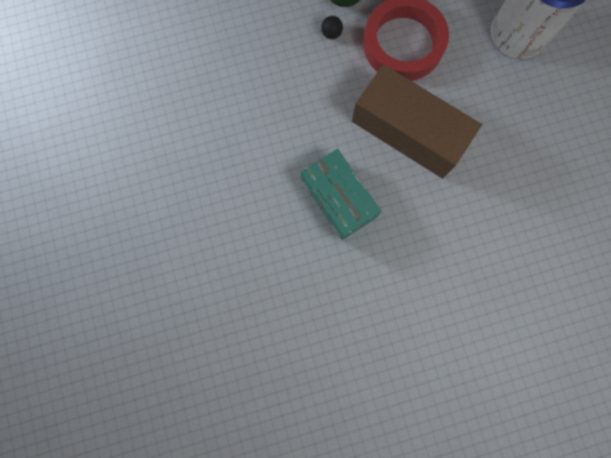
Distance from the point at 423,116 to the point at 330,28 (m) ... 0.170
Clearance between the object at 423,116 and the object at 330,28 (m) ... 0.079
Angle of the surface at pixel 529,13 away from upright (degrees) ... 0
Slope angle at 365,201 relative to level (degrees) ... 0
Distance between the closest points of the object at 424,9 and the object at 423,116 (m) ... 0.016
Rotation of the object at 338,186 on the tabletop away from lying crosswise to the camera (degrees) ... 57
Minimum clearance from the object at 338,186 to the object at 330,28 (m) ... 0.156
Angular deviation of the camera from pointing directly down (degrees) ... 10
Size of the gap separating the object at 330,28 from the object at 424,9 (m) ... 0.028
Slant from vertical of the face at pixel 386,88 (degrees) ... 90
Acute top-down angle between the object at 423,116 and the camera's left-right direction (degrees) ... 34
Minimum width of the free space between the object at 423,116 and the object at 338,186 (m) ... 0.051
